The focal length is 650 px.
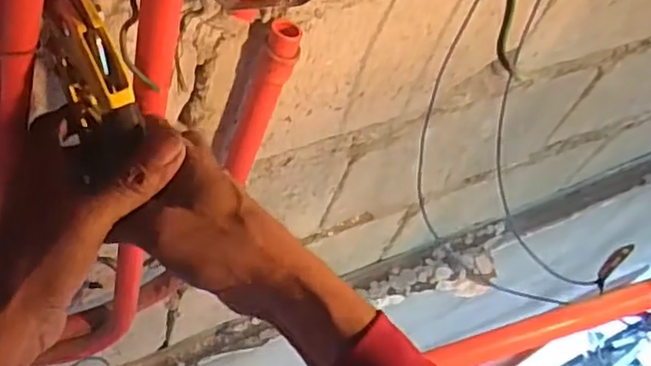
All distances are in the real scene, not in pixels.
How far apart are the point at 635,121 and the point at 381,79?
76.0cm

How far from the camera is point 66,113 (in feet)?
1.303

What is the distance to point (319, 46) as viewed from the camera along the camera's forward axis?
0.605 metres

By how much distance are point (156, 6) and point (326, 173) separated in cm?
46.9

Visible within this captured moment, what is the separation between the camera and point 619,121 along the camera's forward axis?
4.101 feet

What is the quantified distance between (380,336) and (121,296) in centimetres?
39.9

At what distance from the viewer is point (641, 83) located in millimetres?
1149

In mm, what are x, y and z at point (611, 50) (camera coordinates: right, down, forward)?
(377, -181, 998)

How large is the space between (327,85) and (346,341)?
0.369 metres

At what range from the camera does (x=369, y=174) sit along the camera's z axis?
885 millimetres

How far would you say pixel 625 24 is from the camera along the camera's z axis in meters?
0.945

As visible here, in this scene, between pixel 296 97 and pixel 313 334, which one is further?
pixel 296 97

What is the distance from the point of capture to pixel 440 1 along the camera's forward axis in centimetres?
65.0

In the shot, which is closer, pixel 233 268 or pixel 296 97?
pixel 233 268

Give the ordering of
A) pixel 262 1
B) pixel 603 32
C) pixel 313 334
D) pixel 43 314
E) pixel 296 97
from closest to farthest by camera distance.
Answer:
pixel 43 314
pixel 313 334
pixel 262 1
pixel 296 97
pixel 603 32

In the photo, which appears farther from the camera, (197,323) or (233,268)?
(197,323)

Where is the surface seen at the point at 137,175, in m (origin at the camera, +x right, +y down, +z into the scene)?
(-0.099, -0.004, 0.331)

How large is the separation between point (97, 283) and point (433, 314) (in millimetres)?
1126

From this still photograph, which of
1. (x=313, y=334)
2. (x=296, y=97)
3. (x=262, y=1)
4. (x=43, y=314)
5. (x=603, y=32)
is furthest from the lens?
(x=603, y=32)

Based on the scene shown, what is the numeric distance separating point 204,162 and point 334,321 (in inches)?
4.50

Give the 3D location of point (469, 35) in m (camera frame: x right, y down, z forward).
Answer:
(0.141, -0.152, 0.723)

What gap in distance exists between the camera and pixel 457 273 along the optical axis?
4.119 feet

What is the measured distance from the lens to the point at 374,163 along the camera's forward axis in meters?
0.867
